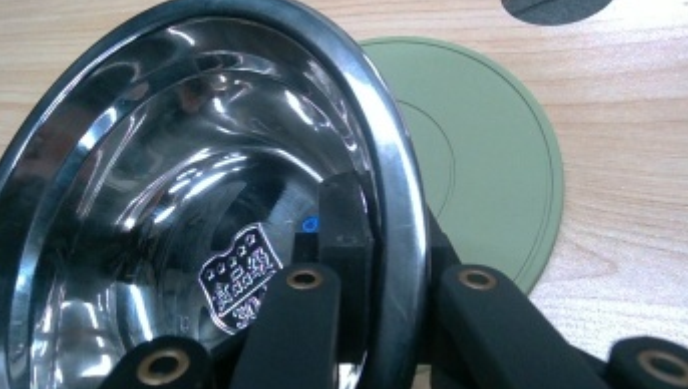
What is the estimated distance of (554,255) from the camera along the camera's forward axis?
0.505ft

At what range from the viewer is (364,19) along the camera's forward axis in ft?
0.777

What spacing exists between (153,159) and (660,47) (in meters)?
0.195

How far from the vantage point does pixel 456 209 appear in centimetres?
16.8

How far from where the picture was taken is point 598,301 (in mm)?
144

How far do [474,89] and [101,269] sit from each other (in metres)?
0.158

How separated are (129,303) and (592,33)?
0.680ft

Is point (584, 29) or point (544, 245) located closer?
point (544, 245)

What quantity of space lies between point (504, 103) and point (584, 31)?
0.050 m

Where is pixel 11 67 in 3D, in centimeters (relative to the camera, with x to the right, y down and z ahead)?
(-28.1, -10.7, 35.1)

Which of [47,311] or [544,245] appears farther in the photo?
[544,245]

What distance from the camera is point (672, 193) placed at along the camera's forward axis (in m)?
0.151

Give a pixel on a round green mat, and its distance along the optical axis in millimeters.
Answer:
(486, 167), 172 millimeters

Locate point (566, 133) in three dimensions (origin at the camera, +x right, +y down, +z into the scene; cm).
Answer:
(8.6, -2.4, 17.2)

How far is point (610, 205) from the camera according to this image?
0.155 m

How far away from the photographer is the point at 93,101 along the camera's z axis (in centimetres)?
12.0

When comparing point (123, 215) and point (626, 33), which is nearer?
point (123, 215)

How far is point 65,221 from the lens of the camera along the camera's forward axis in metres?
0.124

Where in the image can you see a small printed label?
(239, 277)
